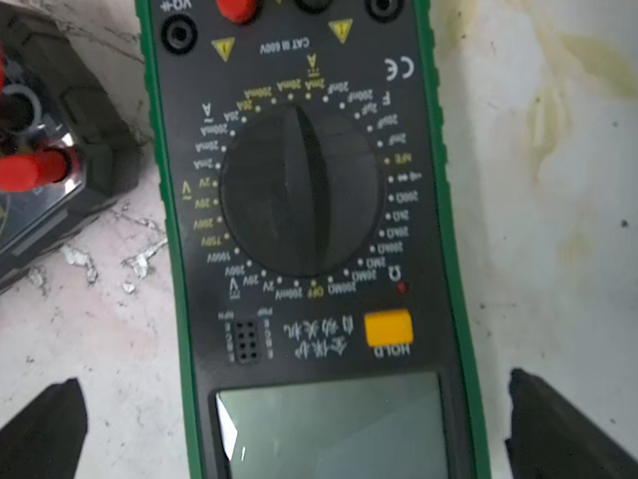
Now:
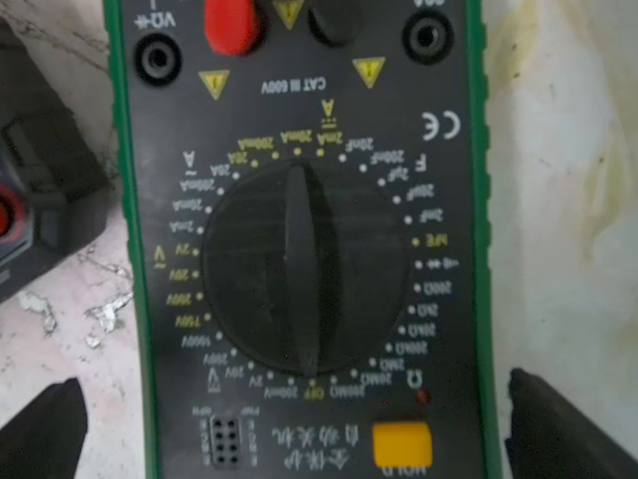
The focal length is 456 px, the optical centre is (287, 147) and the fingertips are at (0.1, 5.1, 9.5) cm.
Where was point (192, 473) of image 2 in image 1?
[220, 370]
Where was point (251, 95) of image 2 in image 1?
[252, 55]
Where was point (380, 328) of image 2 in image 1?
[364, 233]
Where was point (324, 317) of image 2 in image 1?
[319, 228]
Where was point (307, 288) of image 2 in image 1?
[304, 205]
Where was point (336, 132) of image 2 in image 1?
[320, 79]
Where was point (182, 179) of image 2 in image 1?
[202, 125]
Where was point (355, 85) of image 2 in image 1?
[331, 41]
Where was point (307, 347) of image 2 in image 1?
[307, 253]
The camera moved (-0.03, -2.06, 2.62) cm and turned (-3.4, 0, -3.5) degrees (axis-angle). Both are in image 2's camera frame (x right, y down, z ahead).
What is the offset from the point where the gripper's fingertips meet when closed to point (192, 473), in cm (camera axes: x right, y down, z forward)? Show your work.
Match in image 1: (220, 370)
Lens distortion: small
Corrected for the turn = (220, 370) rotated by (3.4, 0, 3.5) degrees = (209, 333)
Shift in y = 333 - 473 = -140 px
Pixels from centre = 333 - 147 = 186 px
Depth = (focal length * move down - pixels from centre * move ahead) / shift = (456 * (-2.06) - 186 * 2.62) / (-140) = (-939.36 - 487.32) / (-140) = -1426.68 / (-140) = 10.2 cm
Right of the camera ~ -2.1 cm
Down from the camera ~ 6.8 cm
From the fingertips = (right, down, depth) - fingertips = (-2.1, 6.8, 10.2) - (0.1, 5.1, 9.5) = (-2.2, 1.7, 0.7) cm
If I closed now, would that point be between the fingertips? no
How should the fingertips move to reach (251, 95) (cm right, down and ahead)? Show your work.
Match in image 1: (252, 55)
Lens distortion: small
Corrected for the turn = (252, 55) rotated by (3.4, 0, 3.5) degrees = (258, 24)
Shift in y = 24 - 95 = -71 px
Pixels from centre = 24 - 147 = -123 px
Depth = (focal length * move down - pixels from centre * move ahead) / shift = (456 * (-2.06) - (-123) * 2.62) / (-71) = (-939.36 - (-322.26)) / (-71) = -617.1 / (-71) = 8.7 cm
Right of the camera = (x - centre x) * depth / focal length = (251 - 287) * 8.7 / 456 = -0.7 cm
Down from the camera = (y - centre y) * depth / focal length = (95 - 147) * 8.7 / 456 = -1.0 cm
From the fingertips = (right, down, depth) - fingertips = (-0.7, -1.0, 8.7) - (0.1, 5.1, 9.5) = (-0.8, -6.1, -0.8) cm
If I closed now, would that point be between the fingertips? no
